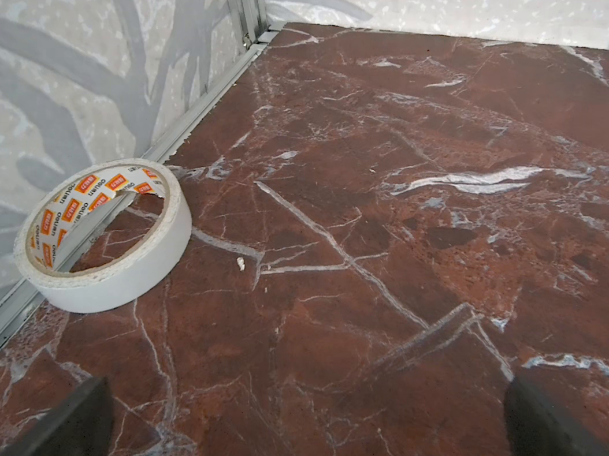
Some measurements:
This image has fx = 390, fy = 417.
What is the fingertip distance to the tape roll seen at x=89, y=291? approximately 15.9 centimetres
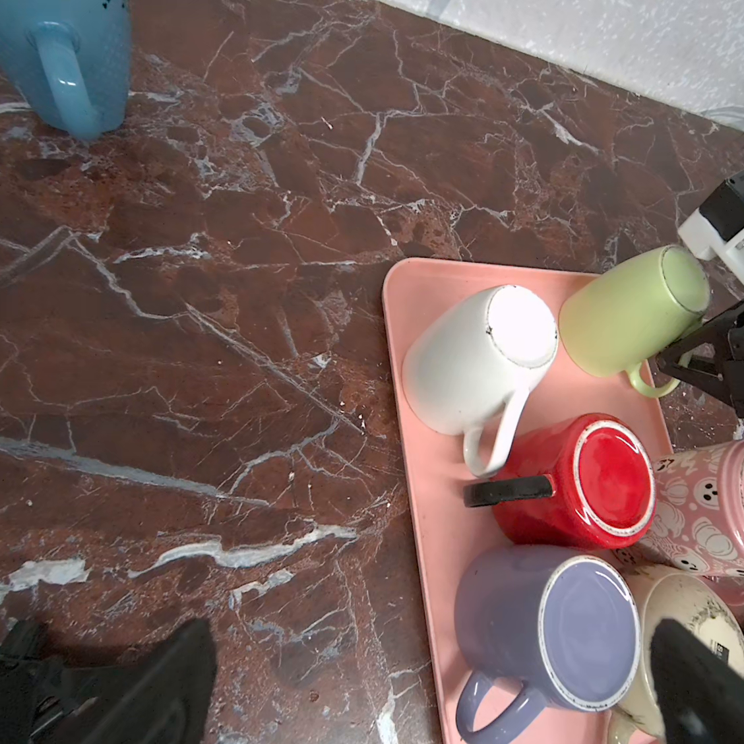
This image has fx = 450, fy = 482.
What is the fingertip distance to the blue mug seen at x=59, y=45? approximately 30.7 centimetres
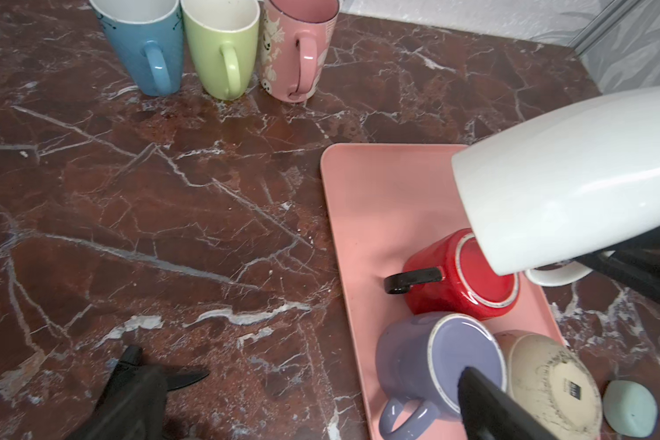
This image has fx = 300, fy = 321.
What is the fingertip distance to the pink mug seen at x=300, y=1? approximately 40.7 centimetres
